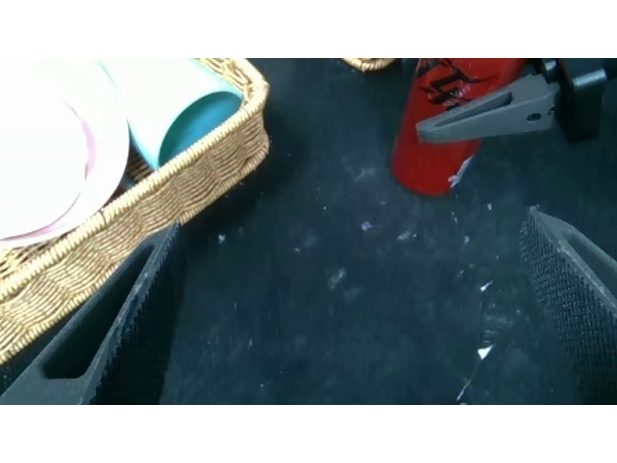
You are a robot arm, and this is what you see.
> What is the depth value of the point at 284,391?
29.0 cm.
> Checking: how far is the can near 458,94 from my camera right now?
26.2 cm.
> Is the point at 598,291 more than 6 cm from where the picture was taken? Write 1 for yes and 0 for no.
1
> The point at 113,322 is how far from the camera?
8.3 cm.
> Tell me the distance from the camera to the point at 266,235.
33.4 cm.
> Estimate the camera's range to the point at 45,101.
28.7 cm.
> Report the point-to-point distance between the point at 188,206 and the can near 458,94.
19.4 cm.
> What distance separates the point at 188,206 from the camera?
32.5 cm.
